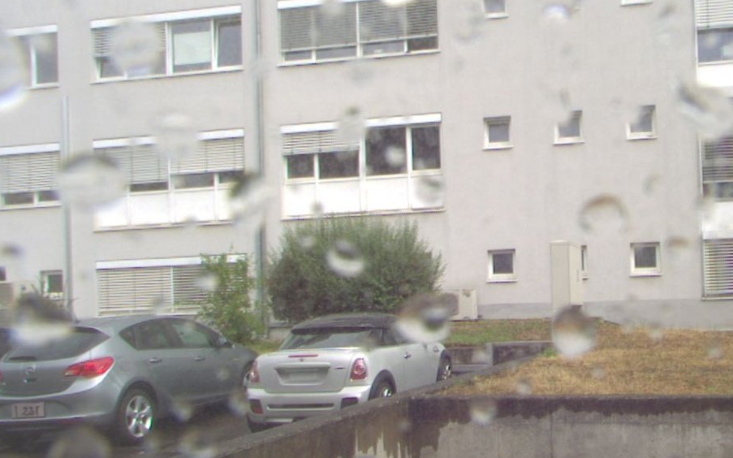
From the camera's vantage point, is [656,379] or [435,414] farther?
[656,379]

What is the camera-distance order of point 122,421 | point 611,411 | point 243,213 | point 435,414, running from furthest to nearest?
point 243,213, point 122,421, point 435,414, point 611,411

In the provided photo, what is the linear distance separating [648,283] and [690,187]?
92.1 inches

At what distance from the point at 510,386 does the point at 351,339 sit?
205cm

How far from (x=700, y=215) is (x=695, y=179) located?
83 cm

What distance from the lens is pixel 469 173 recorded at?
1922 cm

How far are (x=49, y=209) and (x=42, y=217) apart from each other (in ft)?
0.96

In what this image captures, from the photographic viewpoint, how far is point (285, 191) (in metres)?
20.8

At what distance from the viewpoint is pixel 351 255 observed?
14953 mm

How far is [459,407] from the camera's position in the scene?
6.72m

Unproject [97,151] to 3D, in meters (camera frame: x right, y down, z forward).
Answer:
(-6.97, -1.91, 22.59)

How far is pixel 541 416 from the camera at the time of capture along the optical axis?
21.1ft

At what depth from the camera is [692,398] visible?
6433 mm

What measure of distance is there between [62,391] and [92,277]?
44.2 feet

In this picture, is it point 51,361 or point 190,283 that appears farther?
point 190,283

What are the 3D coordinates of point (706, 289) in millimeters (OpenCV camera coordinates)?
(7732, 1293, 17230)

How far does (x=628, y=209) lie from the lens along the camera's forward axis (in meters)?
17.9

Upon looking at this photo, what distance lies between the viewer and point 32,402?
9498 millimetres

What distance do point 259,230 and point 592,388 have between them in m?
14.5

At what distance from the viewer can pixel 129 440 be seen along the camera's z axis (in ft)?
31.8

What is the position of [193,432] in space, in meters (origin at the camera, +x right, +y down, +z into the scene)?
(-2.16, 2.50, 10.43)

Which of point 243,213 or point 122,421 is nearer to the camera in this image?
point 122,421

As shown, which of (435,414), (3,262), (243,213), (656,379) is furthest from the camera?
(3,262)
